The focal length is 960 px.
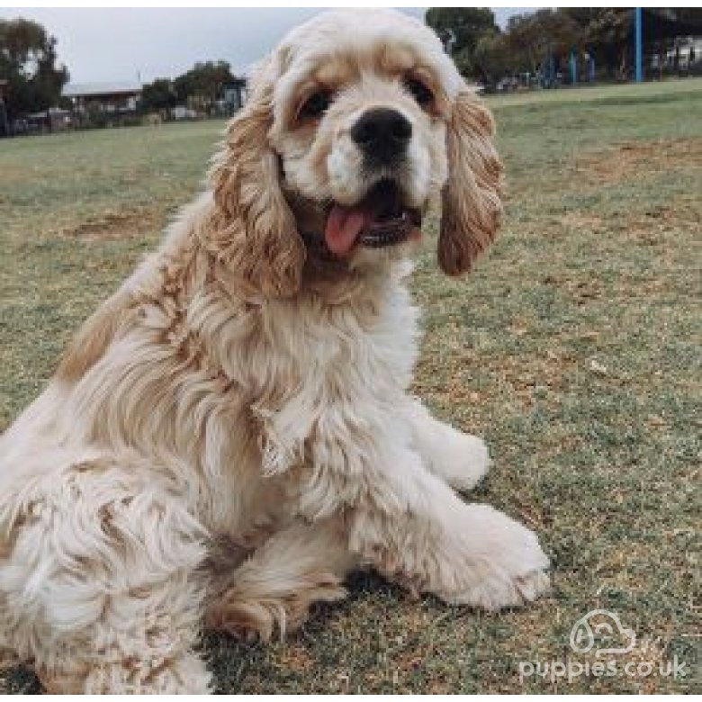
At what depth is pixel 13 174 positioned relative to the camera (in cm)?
1638

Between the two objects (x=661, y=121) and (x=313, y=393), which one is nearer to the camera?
(x=313, y=393)

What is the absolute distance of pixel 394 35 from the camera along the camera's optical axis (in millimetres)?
2576

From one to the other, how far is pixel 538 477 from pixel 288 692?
1295 millimetres

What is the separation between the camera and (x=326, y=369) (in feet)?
8.81

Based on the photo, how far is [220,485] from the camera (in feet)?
8.87

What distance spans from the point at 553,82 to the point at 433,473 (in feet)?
148

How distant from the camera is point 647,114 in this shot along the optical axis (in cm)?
1591

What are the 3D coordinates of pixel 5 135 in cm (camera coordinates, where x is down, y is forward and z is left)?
(-1101, 4894, 1762)

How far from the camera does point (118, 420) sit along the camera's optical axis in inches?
104

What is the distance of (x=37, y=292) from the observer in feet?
21.0

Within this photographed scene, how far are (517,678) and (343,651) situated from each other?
0.47m

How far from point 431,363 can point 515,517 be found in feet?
4.79

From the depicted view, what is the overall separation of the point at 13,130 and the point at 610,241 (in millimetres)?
49789

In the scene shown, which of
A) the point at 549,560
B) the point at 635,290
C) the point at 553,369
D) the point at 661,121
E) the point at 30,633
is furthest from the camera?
the point at 661,121

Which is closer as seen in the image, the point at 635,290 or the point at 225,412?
the point at 225,412

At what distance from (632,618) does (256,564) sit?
1.04 m

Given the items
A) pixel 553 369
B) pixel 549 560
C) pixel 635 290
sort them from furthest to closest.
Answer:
pixel 635 290, pixel 553 369, pixel 549 560

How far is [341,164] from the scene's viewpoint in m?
2.46

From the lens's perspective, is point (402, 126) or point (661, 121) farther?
point (661, 121)

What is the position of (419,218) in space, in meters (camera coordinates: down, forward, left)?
(-0.38, 2.74, -0.20)

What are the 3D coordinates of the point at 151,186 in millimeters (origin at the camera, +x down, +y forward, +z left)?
(-2016, 11766, 2447)

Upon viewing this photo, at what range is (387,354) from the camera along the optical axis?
110 inches
